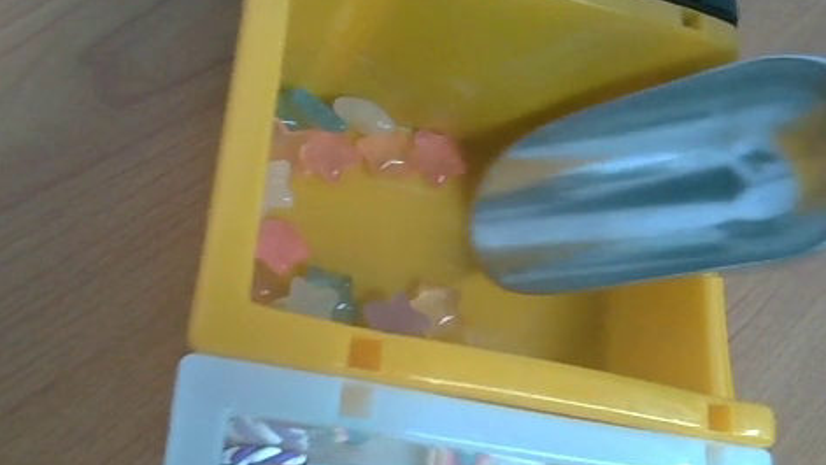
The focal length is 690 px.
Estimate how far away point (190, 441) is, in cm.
12.6
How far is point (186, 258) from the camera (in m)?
0.214
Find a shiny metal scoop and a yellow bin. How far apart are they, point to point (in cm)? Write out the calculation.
Shiny metal scoop: at (744, 164), depth: about 18.5 cm
Yellow bin: at (479, 42), depth: about 20.1 cm
Offset in the image plane: about 7.9 cm
Depth offset = 20.1 - 18.5 = 1.6 cm
Distance = sqrt(offset in the image plane^2 + depth offset^2) = sqrt(7.9^2 + 1.6^2) = 8.1 cm
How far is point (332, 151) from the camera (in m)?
0.230
